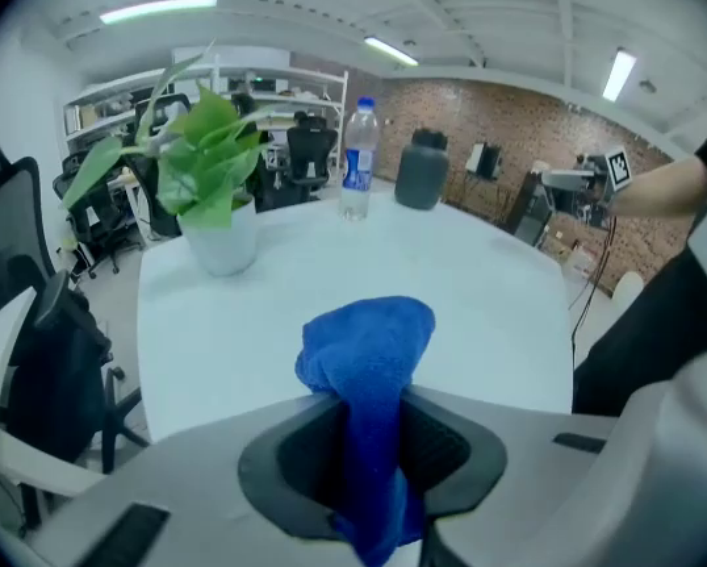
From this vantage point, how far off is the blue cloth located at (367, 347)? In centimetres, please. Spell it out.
ten centimetres
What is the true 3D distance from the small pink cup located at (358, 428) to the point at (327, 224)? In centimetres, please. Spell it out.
small pink cup not found
